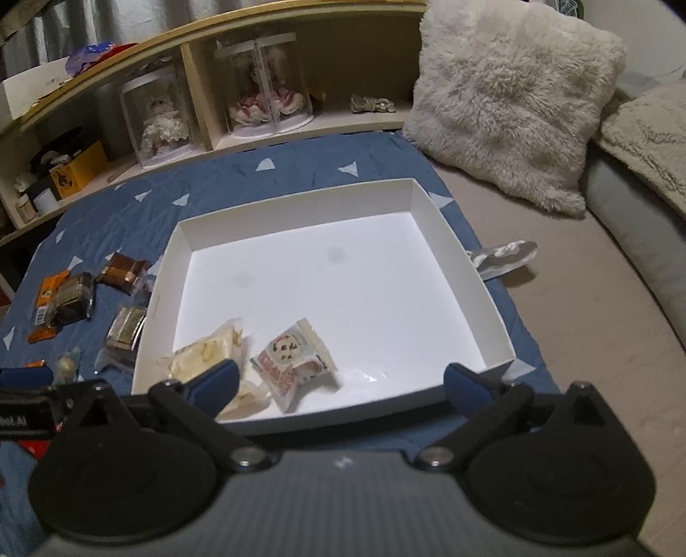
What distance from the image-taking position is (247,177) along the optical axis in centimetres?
51.0

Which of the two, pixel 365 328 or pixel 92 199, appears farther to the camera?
pixel 92 199

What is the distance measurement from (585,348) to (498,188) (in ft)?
1.022

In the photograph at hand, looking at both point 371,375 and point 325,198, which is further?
point 325,198

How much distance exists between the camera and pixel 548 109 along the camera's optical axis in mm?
341

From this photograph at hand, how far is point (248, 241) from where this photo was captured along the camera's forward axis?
405 mm

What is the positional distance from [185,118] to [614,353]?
0.853 meters

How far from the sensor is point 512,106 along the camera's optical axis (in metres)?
0.371

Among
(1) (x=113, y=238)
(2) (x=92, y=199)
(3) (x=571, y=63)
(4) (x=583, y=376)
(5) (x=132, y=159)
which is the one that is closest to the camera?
(4) (x=583, y=376)

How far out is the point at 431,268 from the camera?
1.159 feet

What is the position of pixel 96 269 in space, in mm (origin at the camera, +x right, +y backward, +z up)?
(-383, -387, 33)

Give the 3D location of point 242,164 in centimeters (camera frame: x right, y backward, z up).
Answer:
(-18.7, -53.7, 23.2)

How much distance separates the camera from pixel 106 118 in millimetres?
670

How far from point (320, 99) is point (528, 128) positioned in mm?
527

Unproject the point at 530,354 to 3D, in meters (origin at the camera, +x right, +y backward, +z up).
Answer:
(0.179, -0.265, -0.061)

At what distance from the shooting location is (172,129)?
55.8 centimetres

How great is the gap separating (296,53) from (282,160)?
0.920 ft

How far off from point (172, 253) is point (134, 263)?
83mm

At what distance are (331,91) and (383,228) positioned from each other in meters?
0.577

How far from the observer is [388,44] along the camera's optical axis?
2.169 feet

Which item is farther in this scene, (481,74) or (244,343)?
(481,74)

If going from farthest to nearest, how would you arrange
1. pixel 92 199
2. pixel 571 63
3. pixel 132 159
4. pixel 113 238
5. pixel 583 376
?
pixel 132 159 > pixel 92 199 > pixel 113 238 > pixel 571 63 > pixel 583 376

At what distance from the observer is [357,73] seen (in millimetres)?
716
